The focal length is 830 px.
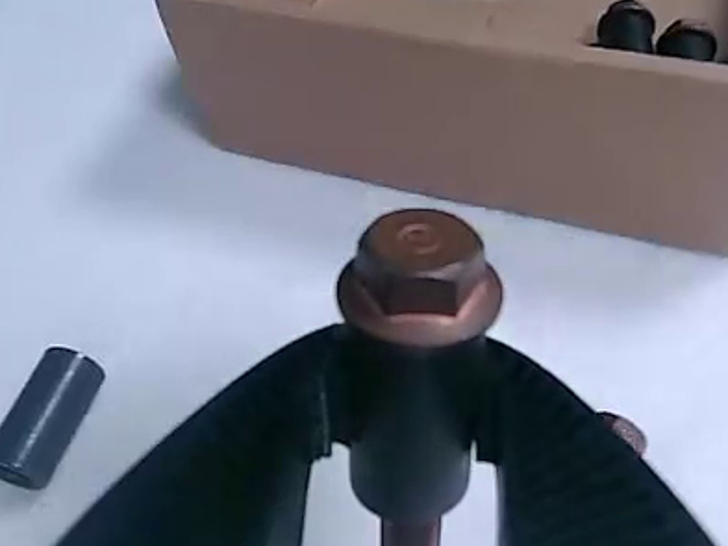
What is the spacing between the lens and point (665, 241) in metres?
0.245

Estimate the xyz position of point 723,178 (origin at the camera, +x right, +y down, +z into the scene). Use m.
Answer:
(0.097, -0.026, 0.218)

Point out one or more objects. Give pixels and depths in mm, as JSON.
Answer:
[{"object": "copper bolt", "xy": [412, 278], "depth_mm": 106}, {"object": "black sleeve", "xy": [410, 441], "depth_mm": 122}]

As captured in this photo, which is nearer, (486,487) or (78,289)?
(486,487)

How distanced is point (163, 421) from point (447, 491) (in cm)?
12.6

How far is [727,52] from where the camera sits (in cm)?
29.0

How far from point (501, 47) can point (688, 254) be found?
0.287 ft

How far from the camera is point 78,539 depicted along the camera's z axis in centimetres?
9.0

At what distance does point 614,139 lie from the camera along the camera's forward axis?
22.2 cm

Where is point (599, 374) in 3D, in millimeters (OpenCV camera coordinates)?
(64, 28, 224)

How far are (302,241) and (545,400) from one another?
16.1cm

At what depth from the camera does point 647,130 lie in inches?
8.46

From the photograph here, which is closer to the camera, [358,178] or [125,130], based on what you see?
[358,178]

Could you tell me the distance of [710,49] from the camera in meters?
0.272

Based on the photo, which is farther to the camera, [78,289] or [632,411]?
[78,289]

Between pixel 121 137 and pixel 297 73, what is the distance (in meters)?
0.094

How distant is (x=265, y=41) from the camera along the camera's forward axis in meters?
0.243

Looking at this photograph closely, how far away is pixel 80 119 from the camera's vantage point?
32.2 cm
